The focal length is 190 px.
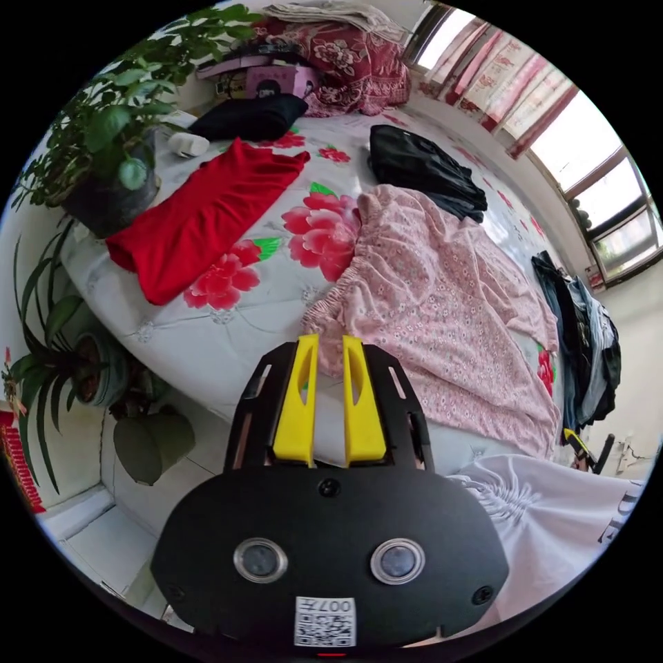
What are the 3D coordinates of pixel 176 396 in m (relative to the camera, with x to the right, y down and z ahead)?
(-0.813, 0.312, 0.782)

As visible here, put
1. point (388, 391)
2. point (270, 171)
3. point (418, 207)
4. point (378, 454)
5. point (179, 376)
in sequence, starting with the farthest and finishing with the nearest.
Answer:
point (418, 207) > point (270, 171) > point (179, 376) > point (388, 391) > point (378, 454)

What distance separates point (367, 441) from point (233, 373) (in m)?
0.180

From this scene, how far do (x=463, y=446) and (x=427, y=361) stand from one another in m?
0.167

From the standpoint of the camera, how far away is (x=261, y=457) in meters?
0.057

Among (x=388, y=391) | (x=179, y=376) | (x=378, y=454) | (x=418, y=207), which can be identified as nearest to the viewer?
(x=378, y=454)

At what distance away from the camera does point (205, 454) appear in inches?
29.34

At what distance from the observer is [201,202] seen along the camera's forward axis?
0.210 metres

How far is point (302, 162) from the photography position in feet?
0.835

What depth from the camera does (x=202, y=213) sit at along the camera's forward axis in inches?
8.16

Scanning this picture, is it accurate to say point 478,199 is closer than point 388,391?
No

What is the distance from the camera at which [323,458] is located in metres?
0.209

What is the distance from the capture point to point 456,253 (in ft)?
0.987

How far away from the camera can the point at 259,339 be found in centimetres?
21.1

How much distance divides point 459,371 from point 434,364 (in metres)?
0.055

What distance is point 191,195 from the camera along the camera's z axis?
208mm

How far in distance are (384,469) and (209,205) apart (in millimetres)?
348

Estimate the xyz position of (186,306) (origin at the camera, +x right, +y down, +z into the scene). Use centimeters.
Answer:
(-17.9, -3.7, 19.5)

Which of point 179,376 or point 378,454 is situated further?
point 179,376

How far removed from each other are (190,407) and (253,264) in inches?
37.35

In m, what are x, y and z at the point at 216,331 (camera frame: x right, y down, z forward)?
(-0.134, -0.006, 0.200)

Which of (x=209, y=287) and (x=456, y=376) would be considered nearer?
(x=209, y=287)

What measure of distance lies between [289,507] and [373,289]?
233mm
